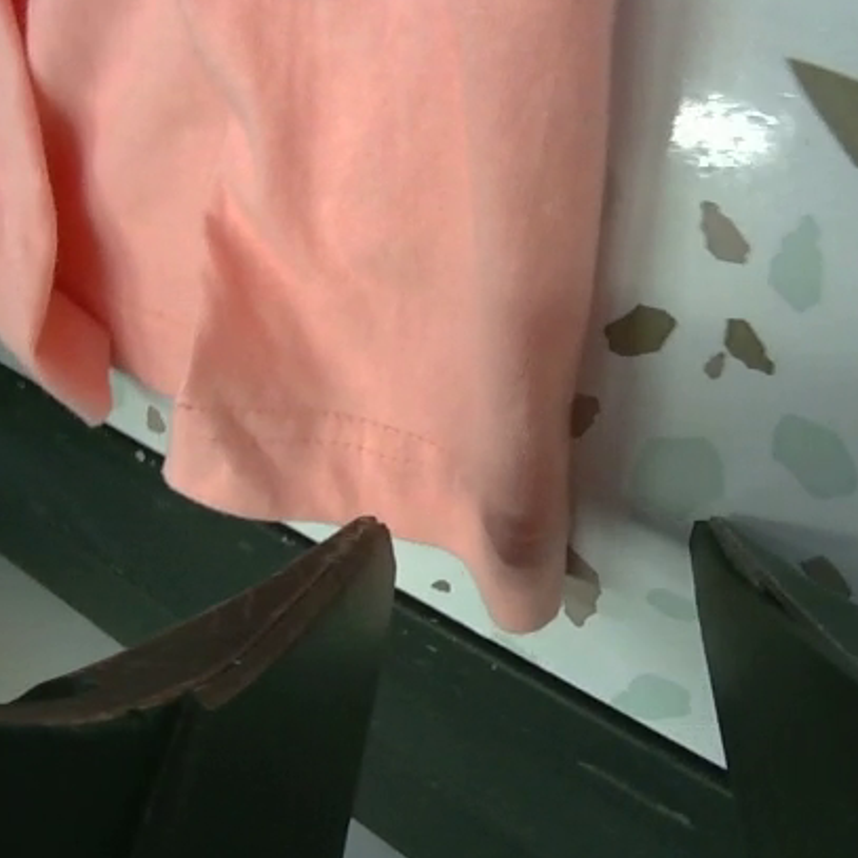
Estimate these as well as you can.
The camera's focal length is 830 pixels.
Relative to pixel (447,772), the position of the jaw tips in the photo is higher.
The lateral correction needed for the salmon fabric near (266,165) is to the left.
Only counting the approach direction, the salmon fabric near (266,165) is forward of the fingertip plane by 4.9 centimeters.
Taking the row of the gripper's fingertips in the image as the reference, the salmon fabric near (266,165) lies above it.
